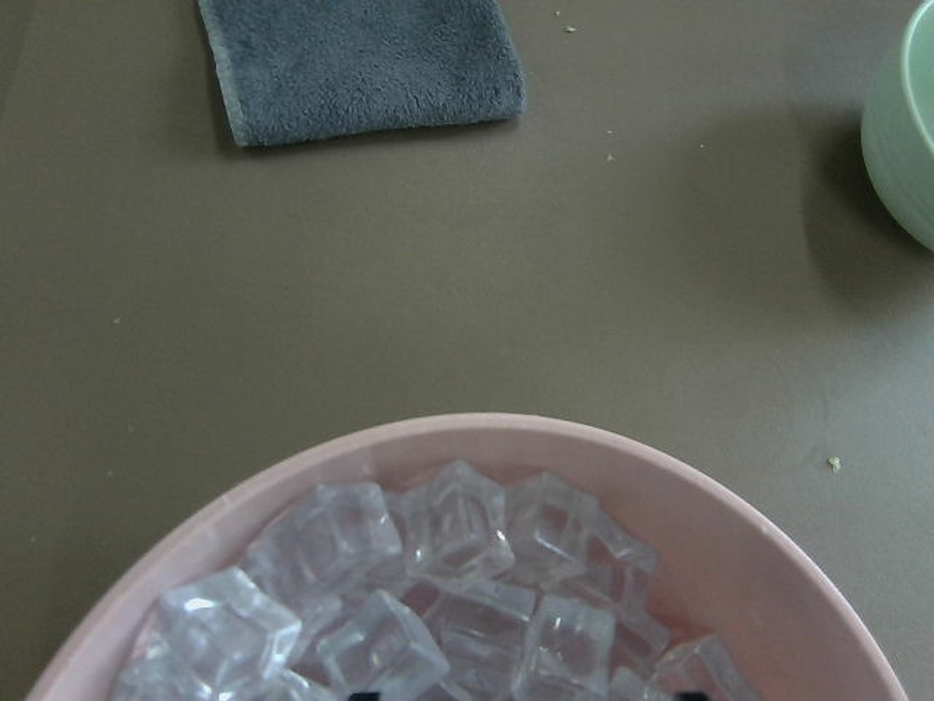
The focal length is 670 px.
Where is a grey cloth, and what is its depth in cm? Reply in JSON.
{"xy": [310, 69], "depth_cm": 27.0}
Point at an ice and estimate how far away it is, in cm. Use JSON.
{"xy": [565, 665], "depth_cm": 17.8}
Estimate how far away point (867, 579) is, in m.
0.262
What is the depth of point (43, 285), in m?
0.241
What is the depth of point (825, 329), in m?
0.292
